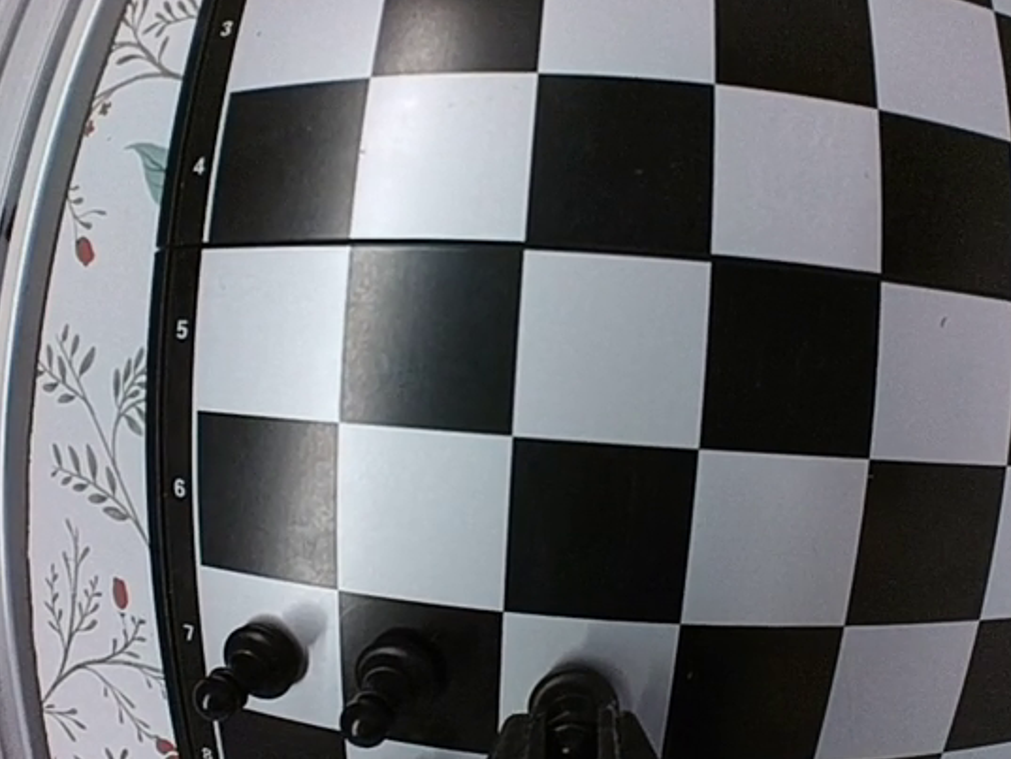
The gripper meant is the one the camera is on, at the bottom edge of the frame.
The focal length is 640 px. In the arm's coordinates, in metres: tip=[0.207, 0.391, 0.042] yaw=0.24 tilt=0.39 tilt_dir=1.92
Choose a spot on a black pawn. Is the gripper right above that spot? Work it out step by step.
Black pawn: at (266, 658)
Where the gripper would land: (571, 699)
Error right in the image ≈ -0.058 m
Error up in the image ≈ 0.005 m
Image right, in the arm's axes = (cos(yaw), sin(yaw)) = (cos(0.24), sin(0.24)) = (0.971, 0.238)
Image up, in the arm's axes = (-sin(yaw), cos(yaw)) = (-0.238, 0.971)
Move = error right * image right + error up * image up = -0.058 * (0.971, 0.238) + 0.005 * (-0.238, 0.971) = (-0.058, -0.009) m
Goal = tip + move = (0.207, 0.391) + (-0.058, -0.009) = (0.149, 0.382) m
Distance to move = sqrt((-0.058)^2 + (-0.009)^2) = 0.059 m
Lined up (within 0.02 m)? 0.059 >= 0.02, so no
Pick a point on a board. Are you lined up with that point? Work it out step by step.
Board: at (673, 326)
Where the gripper would land: (571, 699)
Error right in the image ≈ 0.019 m
Error up in the image ≈ 0.064 m
Image right, in the arm's axes = (cos(yaw), sin(yaw)) = (cos(0.24), sin(0.24)) = (0.971, 0.238)
Image up, in the arm's axes = (-sin(yaw), cos(yaw)) = (-0.238, 0.971)
Move = error right * image right + error up * image up = 0.019 * (0.971, 0.238) + 0.064 * (-0.238, 0.971) = (0.003, 0.067) m
Goal = tip + move = (0.207, 0.391) + (0.003, 0.067) = (0.210, 0.458) m
Distance to move = sqrt(0.003^2 + 0.067^2) = 0.067 m
Lined up (within 0.02 m)? 0.067 >= 0.02, so no
